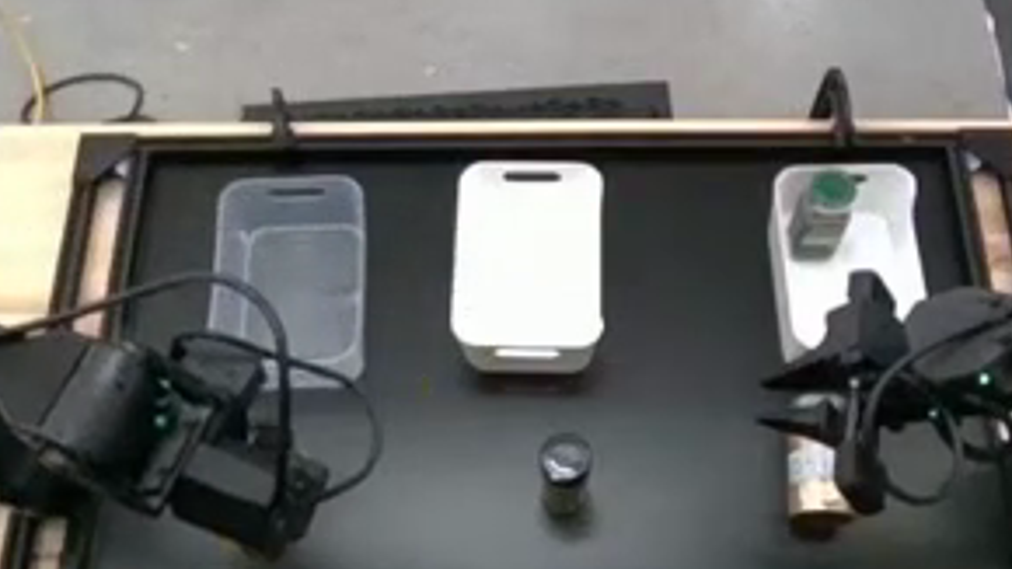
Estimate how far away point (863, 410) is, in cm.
79.5
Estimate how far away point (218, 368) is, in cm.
75.3
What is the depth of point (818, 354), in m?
0.836
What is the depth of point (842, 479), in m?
0.749
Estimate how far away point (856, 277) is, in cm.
83.6
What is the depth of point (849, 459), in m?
0.754
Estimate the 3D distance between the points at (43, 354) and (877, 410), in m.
0.543
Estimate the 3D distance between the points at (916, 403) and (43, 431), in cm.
55.4
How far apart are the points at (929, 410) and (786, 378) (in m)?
0.122
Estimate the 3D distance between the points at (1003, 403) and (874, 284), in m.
0.134
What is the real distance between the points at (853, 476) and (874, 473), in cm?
1.9
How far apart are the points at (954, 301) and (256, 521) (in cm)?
44.2
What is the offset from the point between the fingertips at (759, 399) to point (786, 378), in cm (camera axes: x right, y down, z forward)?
2.2, -1.6, 0.0
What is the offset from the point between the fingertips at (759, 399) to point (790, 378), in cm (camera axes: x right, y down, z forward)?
2.4, -1.6, -0.1
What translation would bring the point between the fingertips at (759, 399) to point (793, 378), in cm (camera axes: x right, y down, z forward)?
2.7, -1.6, -0.1
